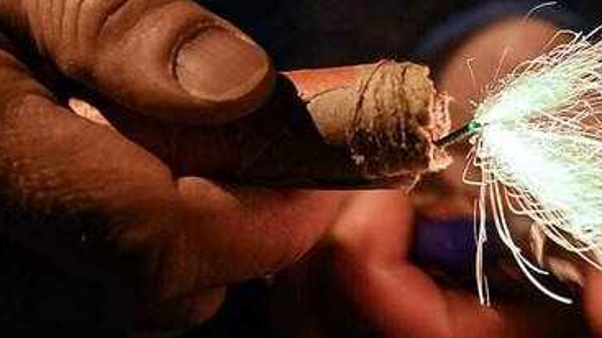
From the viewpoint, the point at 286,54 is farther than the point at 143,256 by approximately 3.9 inches.
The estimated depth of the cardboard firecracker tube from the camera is 8.2 inches.
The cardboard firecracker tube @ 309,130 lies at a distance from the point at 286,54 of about 3.9 inches.
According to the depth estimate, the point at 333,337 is 12.0 inches from the camera.
